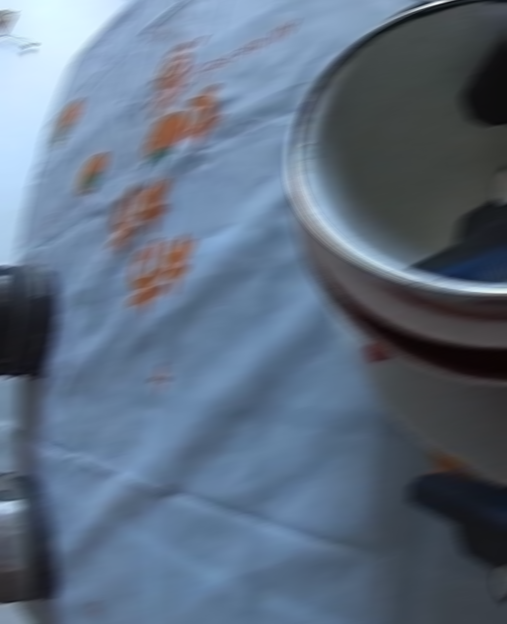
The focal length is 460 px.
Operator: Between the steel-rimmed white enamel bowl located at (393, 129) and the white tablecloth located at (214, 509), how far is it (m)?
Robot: 0.225
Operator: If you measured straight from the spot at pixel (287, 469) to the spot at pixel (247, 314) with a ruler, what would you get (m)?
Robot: 0.090
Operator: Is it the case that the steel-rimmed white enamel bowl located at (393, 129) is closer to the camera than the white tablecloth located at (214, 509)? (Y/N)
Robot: Y
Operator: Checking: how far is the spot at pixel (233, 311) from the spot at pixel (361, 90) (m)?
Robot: 0.169
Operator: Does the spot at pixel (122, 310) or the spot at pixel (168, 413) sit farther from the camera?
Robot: spot at pixel (122, 310)
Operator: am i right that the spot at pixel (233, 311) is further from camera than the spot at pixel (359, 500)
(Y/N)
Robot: Y
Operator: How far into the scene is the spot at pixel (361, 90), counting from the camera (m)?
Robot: 0.121
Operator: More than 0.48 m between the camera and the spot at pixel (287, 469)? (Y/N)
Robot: N
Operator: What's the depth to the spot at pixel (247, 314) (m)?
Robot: 0.261
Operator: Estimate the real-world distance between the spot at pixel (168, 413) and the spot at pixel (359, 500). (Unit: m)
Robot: 0.154
